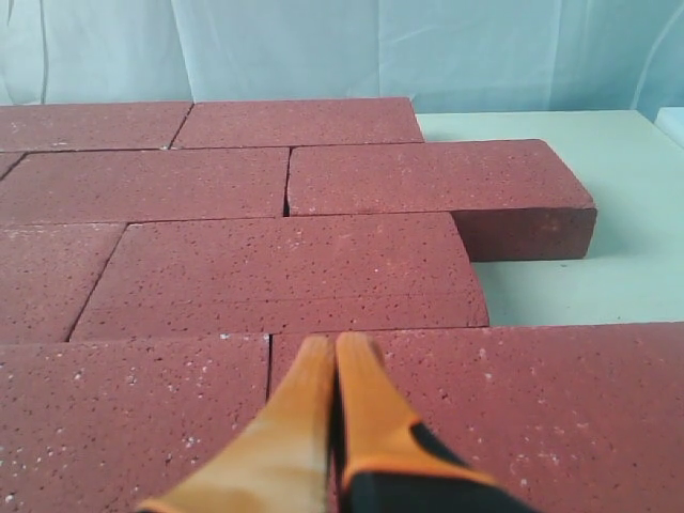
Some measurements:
> Q: lateral offset of the top brick near [353, 120] from the end effector's fingertips. Use m.
right 0.018
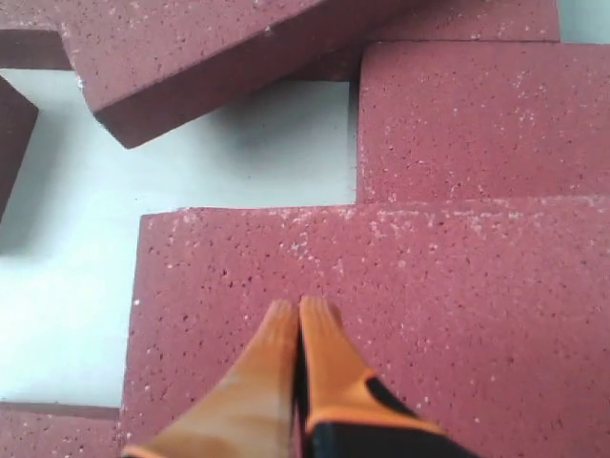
> Q: lateral offset of the brick near [464, 119] from the end effector's fingertips. Use m.
right 0.101
